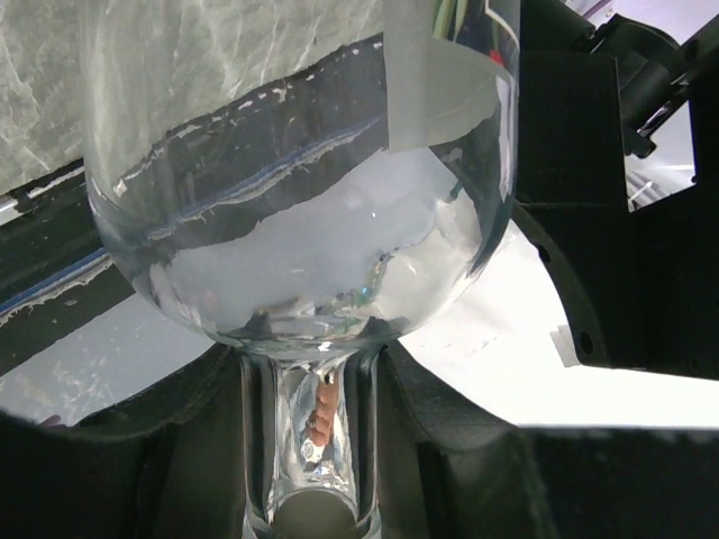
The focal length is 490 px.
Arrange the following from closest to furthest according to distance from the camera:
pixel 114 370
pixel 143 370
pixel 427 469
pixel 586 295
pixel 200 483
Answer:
pixel 427 469 → pixel 200 483 → pixel 586 295 → pixel 114 370 → pixel 143 370

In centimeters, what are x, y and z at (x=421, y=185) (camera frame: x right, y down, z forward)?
(1.3, -1.7, 10.0)

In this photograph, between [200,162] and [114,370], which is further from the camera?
[114,370]

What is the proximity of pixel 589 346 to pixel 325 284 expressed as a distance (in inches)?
4.09

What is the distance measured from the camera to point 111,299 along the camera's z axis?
0.29 metres

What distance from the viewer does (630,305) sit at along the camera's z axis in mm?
150

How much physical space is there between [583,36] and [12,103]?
1.238 ft

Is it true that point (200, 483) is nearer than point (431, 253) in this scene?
Yes

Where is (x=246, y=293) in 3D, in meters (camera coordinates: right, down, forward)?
(-0.023, 0.005, 0.099)

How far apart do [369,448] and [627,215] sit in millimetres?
107

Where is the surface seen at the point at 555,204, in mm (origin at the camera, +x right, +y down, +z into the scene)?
(60, -20, 151)

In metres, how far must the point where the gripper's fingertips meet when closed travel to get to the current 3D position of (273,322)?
0.05

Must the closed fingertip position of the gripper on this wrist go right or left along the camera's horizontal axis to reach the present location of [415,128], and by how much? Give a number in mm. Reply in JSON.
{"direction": "right", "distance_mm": 24}

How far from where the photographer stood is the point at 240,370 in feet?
0.34

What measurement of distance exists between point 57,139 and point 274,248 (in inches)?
5.97

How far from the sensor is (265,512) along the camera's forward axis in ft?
0.38

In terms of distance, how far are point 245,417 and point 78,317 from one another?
22.6 cm

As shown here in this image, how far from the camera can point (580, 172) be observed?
0.15 metres

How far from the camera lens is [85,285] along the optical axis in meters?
0.27

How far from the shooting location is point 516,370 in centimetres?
161.9

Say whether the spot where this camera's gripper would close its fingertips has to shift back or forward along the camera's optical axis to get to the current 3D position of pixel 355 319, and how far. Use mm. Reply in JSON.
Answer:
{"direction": "back", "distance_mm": 46}

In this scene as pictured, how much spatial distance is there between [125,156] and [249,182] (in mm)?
28

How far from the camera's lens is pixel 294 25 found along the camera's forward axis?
89 millimetres

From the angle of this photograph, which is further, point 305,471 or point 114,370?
point 114,370

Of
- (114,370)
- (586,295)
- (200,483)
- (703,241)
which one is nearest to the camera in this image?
(200,483)

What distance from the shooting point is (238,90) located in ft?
0.29

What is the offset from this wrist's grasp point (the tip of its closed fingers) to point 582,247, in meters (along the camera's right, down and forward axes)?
(0.081, -0.025, 0.002)
